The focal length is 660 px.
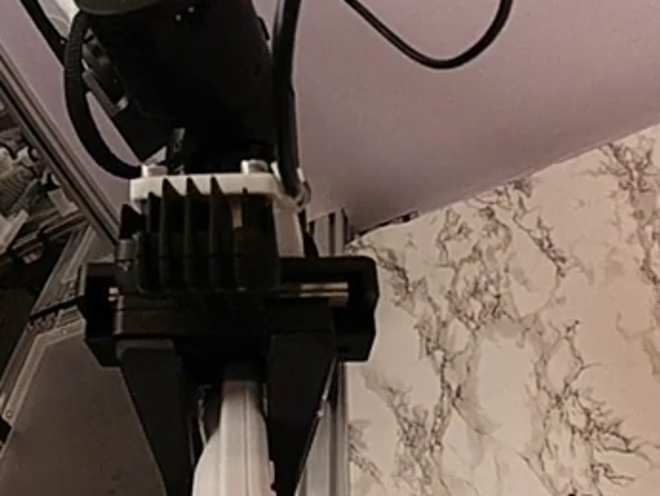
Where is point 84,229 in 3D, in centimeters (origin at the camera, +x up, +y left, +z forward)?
(3.4, 49.7, 127.3)

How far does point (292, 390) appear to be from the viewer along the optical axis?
19.9 cm

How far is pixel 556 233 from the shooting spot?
0.658 meters

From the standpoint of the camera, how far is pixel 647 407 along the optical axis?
1.520 ft

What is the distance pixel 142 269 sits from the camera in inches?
5.38

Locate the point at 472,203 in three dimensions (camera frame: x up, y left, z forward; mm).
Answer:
(52, -168, 767)

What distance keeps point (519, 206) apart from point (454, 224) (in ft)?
0.256

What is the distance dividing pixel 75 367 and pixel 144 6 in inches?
31.00

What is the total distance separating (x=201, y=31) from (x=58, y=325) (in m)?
0.903

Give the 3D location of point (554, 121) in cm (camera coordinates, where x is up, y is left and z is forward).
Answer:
(15.5, -27.9, 77.6)

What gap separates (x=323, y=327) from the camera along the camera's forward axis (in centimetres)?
20.3

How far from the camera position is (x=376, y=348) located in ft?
2.144

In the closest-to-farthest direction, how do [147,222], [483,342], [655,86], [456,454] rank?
[147,222] → [456,454] → [483,342] → [655,86]

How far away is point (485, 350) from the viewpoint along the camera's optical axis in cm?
58.7

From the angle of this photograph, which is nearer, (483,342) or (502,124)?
(483,342)

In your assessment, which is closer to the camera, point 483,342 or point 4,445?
point 483,342

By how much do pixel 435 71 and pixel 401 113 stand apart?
0.219ft

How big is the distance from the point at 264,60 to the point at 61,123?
66.2 cm

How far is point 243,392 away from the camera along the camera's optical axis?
8.12 inches

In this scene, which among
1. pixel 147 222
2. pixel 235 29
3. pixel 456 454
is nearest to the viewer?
pixel 147 222

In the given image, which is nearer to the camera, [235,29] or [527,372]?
[235,29]

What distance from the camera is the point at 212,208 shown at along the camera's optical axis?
13.8 centimetres

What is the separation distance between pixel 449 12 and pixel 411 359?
0.385 m
